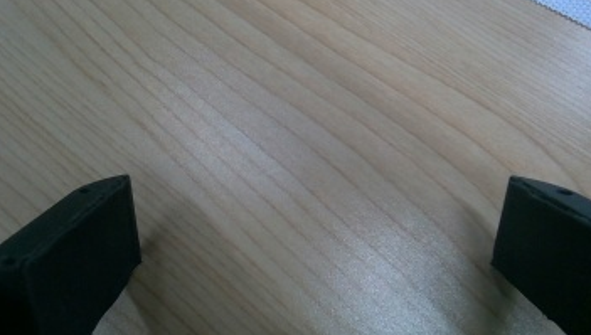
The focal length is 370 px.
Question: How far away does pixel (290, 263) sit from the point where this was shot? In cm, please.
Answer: 9.8 cm, roughly.

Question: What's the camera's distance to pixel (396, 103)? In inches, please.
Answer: Approximately 4.8 in.

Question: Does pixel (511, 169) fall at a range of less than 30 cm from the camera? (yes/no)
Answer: Yes

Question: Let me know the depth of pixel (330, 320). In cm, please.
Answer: Roughly 9.2 cm.

